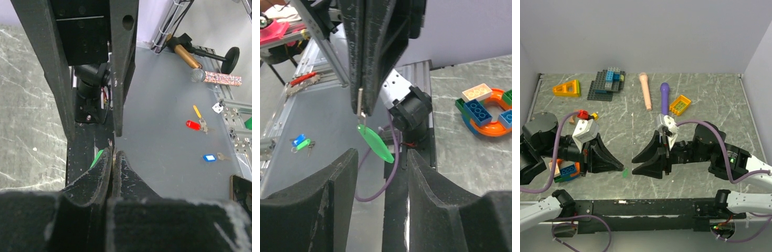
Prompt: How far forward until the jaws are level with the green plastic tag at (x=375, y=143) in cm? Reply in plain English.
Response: Roughly 1.5 centimetres ahead of the tips.

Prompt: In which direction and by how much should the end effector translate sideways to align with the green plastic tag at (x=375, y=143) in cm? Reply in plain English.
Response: 0.5 centimetres left, more or less.

